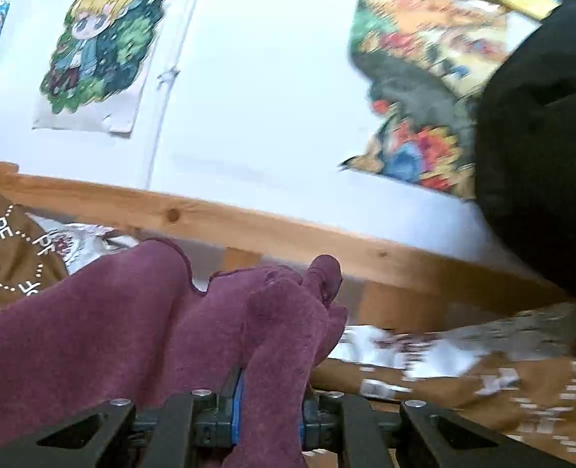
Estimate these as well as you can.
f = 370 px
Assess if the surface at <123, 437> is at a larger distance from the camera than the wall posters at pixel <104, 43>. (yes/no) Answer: No.
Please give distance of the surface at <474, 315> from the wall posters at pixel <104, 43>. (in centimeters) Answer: 77.6cm.
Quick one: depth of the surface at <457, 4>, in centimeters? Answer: 50.4cm.
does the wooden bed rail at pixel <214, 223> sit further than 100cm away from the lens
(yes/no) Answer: No.
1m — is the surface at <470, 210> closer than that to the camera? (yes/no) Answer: Yes.
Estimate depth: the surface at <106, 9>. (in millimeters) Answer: 590mm.
